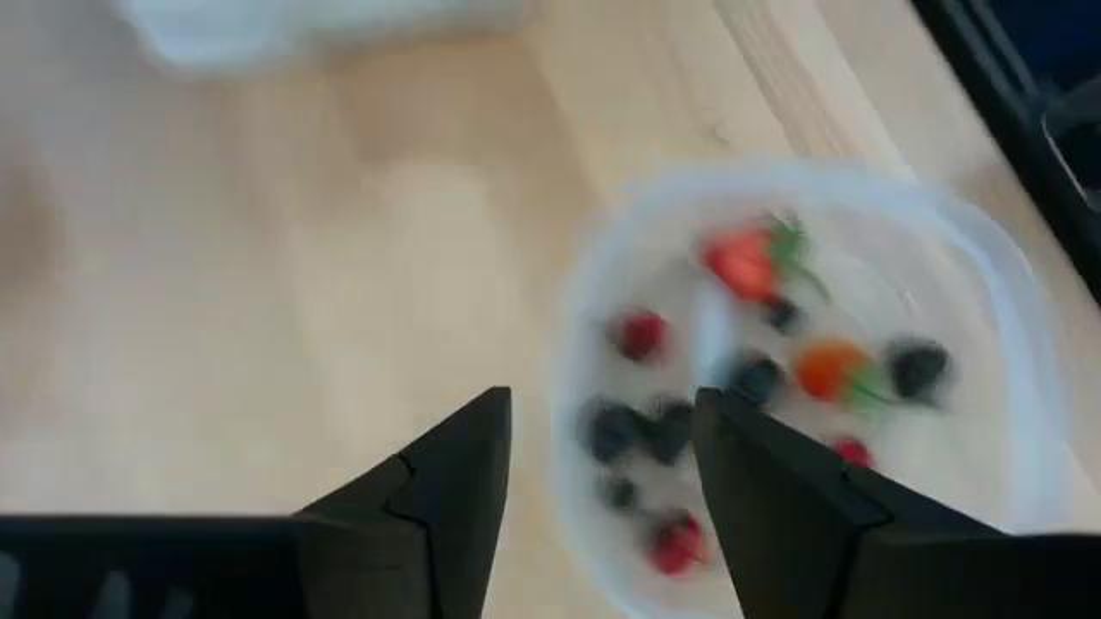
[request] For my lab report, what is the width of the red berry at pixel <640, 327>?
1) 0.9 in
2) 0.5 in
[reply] 1) 0.9 in
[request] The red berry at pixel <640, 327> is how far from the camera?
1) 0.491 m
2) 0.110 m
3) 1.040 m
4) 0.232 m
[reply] 4) 0.232 m
